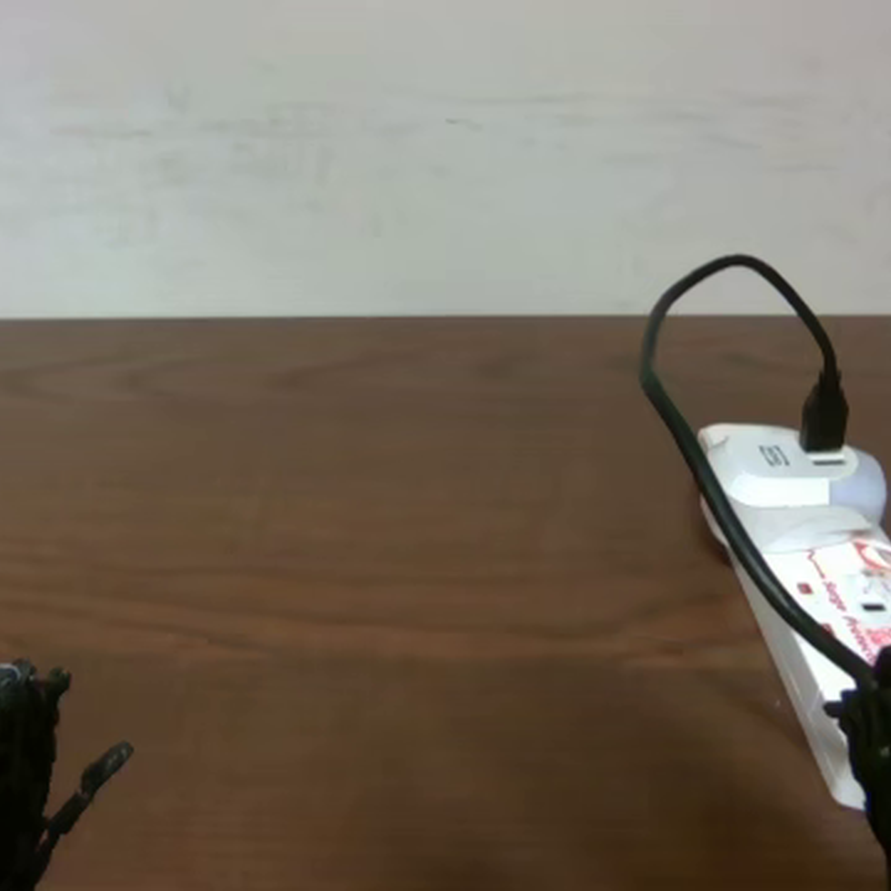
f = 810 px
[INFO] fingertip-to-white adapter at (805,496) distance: 281 millimeters
